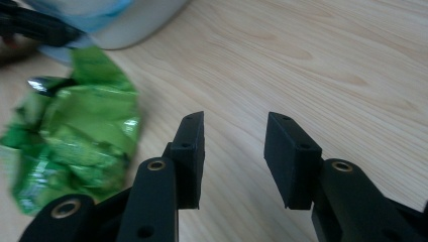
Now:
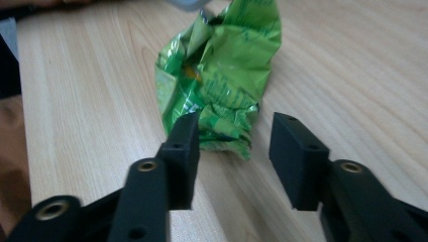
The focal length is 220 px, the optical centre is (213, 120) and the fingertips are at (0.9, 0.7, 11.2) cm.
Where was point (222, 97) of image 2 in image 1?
[77, 157]
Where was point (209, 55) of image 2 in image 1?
[59, 118]
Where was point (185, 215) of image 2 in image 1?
out of view
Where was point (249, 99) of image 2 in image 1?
[114, 151]
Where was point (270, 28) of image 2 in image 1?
[120, 81]
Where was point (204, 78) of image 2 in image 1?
[51, 142]
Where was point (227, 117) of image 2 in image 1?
[89, 175]
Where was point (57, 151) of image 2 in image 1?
out of view
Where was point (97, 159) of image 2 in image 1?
out of view
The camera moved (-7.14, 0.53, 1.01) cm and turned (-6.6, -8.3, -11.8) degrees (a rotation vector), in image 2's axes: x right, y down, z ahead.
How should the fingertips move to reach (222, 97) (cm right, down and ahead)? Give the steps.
Same point in image 1: (77, 157)
Lens distortion: small
Without the rotation = (77, 157) rotated by (6.6, 8.3, 11.8) degrees = (116, 107)
Disparity in x = 116 - 222 = -106 px
Pixels from centre = 116 - 213 = -97 px
Depth = (focal length * move right - pixels from centre * move ahead) / disparity = (220 * (-7.14) - (-97) * 1.01) / (-106) = (-1570.8 - (-97.97)) / (-106) = -1472.83 / (-106) = 13.9 cm
Right of the camera = (x - centre x) * depth / focal length = (222 - 213) * 13.9 / 220 = 0.6 cm
Down from the camera = (y - centre y) * depth / focal length = (97 - 120) * 13.9 / 220 = -1.5 cm
Offset = (right, down, depth) - fingertips = (0.6, -1.5, 13.9) - (0.9, 0.7, 11.2) = (-0.3, -2.2, 2.7) cm
Between the fingers? no
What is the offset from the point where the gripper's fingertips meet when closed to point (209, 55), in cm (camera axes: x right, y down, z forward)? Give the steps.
Same point in image 1: (59, 118)
Lens distortion: small
Without the rotation = (59, 118) rotated by (6.6, 8.3, 11.8) degrees = (106, 68)
Disparity in x = 106 - 209 = -103 px
Pixels from centre = 106 - 213 = -107 px
Depth = (focal length * move right - pixels from centre * move ahead) / disparity = (220 * (-7.14) - (-107) * 1.01) / (-103) = (-1570.8 - (-108.07)) / (-103) = -1462.73 / (-103) = 14.2 cm
Right of the camera = (x - centre x) * depth / focal length = (209 - 213) * 14.2 / 220 = -0.3 cm
Down from the camera = (y - centre y) * depth / focal length = (55 - 120) * 14.2 / 220 = -4.2 cm
Offset = (right, down, depth) - fingertips = (-0.3, -4.2, 14.2) - (0.9, 0.7, 11.2) = (-1.2, -4.9, 3.0) cm
Between the fingers? no
